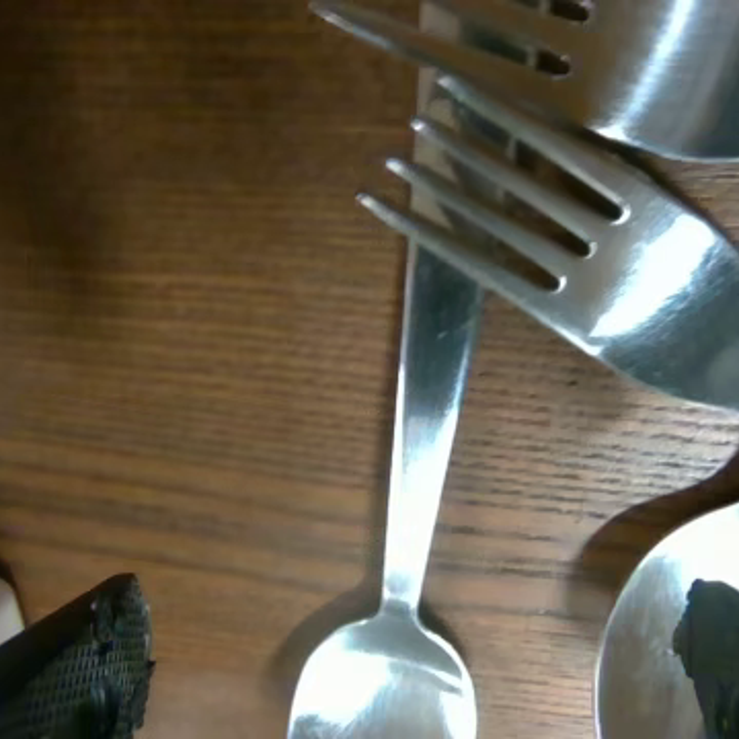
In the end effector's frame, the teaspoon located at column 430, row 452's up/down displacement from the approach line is 0.7 cm up.
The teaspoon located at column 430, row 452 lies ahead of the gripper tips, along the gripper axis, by 3.2 cm.
